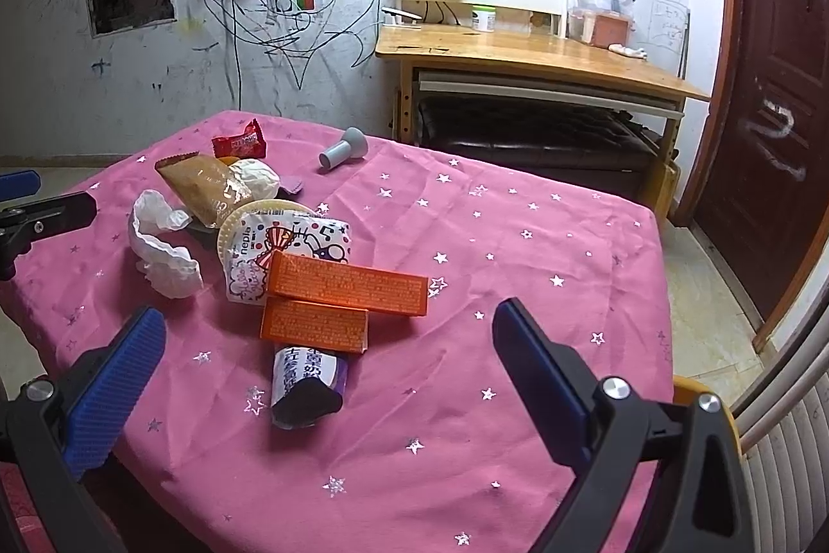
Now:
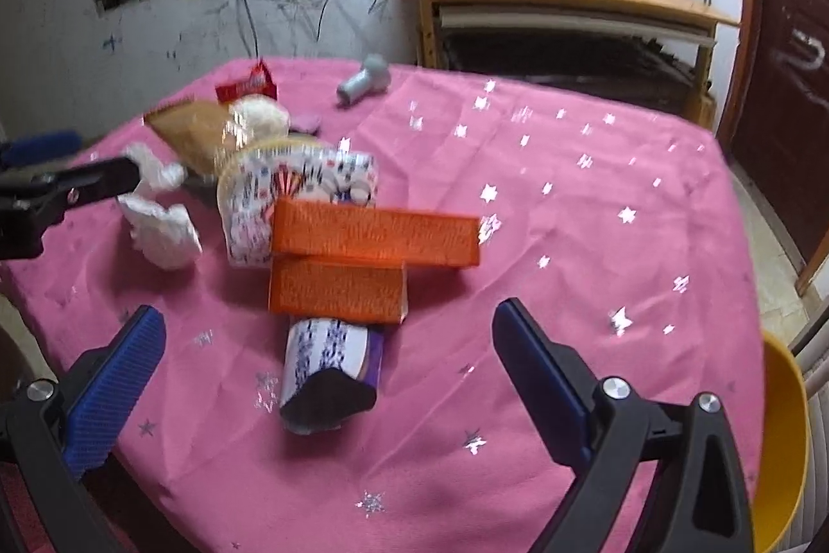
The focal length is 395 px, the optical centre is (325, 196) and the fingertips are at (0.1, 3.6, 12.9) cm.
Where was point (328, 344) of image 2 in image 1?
[308, 363]
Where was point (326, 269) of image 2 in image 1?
[307, 309]
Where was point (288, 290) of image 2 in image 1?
[276, 323]
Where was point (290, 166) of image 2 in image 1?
[282, 225]
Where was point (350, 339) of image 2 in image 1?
[324, 361]
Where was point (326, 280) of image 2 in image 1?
[307, 317]
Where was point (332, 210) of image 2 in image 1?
[315, 264]
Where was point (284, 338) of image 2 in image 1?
[271, 359]
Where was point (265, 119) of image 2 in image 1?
[259, 180]
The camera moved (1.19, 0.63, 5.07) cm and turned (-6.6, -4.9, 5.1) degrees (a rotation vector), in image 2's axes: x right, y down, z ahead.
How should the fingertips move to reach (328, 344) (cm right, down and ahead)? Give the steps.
In image 1: (308, 363)
Lens distortion: too large to triangulate
Depth: about 13.0 cm
Right of the camera: about 0.1 cm
Down from the camera: about 5.1 cm
Offset = (right, down, depth) - fingertips = (0.1, 5.1, 13.0) - (0.1, 3.6, 12.9) = (0.0, 1.5, 0.1) cm
Would the fingertips close on that exact spot? maybe
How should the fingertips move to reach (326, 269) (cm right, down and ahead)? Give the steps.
In image 1: (307, 309)
Lens distortion: small
Without the rotation = (307, 309) rotated by (6.6, 4.9, -5.1) degrees = (349, 261)
Shift in x = 349 - 326 = 23 px
Pixels from centre = 349 - 325 = 24 px
Depth = (focal length * move right - pixels from centre * move ahead) / shift = (395 * 1.19 - 24 * 5.07) / 23 = (470.05 - 121.68) / 23 = 348.37 / 23 = 15.1 cm
Right of the camera = (x - centre x) * depth / focal length = (326 - 325) * 15.1 / 395 = 0.0 cm
Down from the camera = (y - centre y) * depth / focal length = (269 - 196) * 15.1 / 395 = 2.8 cm
Offset = (right, down, depth) - fingertips = (0.0, 2.8, 15.1) - (0.1, 3.6, 12.9) = (-0.1, -0.8, 2.2) cm
Would the fingertips close on that exact spot? no
